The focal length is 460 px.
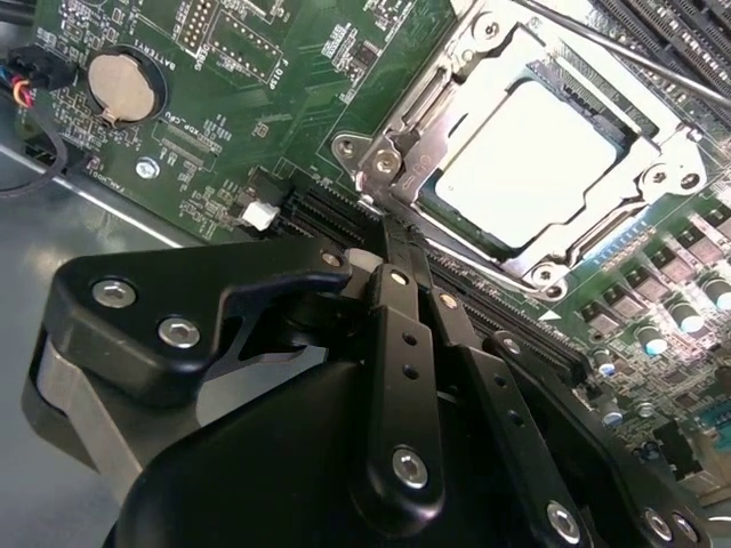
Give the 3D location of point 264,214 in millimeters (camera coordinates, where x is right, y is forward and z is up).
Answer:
(-31, 142, 18)

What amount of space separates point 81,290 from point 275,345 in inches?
1.91

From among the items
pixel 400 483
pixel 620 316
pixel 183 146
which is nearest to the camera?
pixel 400 483

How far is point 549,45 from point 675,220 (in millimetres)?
76

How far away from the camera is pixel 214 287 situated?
8.4 cm

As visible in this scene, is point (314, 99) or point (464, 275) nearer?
point (314, 99)

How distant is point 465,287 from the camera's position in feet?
0.553

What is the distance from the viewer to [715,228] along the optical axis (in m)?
0.147

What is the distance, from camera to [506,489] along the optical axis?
0.069 metres

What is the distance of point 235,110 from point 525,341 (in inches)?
5.44

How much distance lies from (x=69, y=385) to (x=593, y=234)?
0.498 ft

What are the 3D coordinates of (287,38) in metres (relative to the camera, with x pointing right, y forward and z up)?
(-0.022, 0.129, 0.067)

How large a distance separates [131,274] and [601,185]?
5.15 inches

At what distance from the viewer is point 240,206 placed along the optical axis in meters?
0.161

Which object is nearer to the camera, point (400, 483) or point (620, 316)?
point (400, 483)

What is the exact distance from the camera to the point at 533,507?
64mm

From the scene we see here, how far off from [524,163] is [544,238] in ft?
0.093

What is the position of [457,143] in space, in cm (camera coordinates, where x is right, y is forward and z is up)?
(2.8, 13.5, 3.8)

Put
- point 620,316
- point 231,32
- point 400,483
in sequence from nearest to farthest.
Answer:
point 400,483 → point 231,32 → point 620,316

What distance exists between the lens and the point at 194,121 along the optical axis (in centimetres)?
14.5

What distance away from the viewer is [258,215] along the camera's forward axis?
0.466 ft

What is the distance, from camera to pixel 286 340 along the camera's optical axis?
0.361ft

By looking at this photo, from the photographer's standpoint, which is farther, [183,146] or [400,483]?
[183,146]
